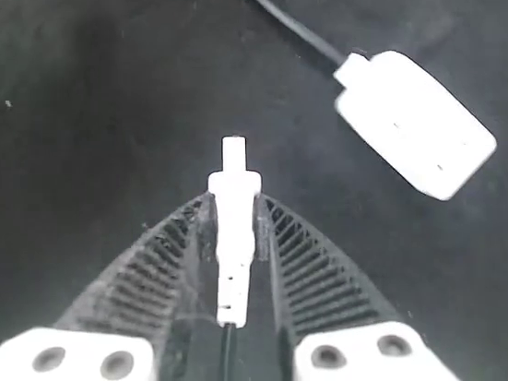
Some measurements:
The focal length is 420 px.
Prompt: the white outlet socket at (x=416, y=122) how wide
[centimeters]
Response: That'd be about 3.3cm.

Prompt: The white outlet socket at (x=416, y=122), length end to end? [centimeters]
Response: It comes to about 6.2cm.

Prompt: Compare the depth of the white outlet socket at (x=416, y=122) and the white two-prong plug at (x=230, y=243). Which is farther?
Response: Probably the white outlet socket.

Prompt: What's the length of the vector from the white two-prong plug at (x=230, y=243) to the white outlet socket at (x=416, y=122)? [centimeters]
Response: roughly 7.9cm

